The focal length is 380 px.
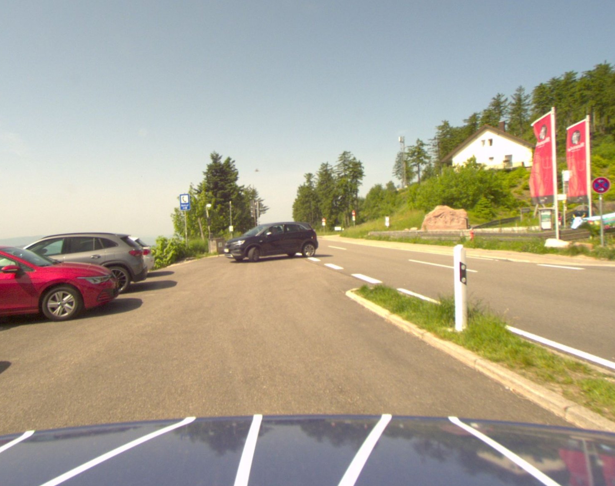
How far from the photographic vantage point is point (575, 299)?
8.35 metres

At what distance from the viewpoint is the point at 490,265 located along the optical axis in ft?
50.4

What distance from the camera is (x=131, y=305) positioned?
8.00 m

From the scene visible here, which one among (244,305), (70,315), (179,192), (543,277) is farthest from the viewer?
(179,192)

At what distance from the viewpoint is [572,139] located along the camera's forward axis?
21.0m

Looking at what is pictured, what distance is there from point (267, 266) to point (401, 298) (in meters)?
7.50

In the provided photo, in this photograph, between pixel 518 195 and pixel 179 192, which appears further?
pixel 518 195

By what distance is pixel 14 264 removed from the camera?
6081 millimetres

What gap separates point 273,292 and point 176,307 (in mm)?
2315

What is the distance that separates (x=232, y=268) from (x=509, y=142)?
55321 mm

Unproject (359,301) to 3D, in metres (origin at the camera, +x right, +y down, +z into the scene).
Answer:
(0.95, 1.16, 7.86)

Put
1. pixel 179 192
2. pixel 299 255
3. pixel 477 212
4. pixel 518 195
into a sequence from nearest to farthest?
pixel 299 255
pixel 179 192
pixel 477 212
pixel 518 195

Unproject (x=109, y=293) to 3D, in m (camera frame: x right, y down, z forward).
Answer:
(-3.71, 0.95, 6.69)

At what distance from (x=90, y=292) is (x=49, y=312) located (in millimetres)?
704

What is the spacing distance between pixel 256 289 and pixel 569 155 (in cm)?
1938

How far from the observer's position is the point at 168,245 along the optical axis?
1886 centimetres

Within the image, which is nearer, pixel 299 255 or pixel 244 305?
pixel 244 305

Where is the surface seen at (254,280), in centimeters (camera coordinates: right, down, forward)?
(-168, 111, 1145)

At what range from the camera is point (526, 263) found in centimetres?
1584

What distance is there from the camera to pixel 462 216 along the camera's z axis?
35368 mm

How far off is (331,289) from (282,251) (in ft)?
21.5

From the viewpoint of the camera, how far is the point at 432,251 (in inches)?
863

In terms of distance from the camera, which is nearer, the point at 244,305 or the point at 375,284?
the point at 244,305
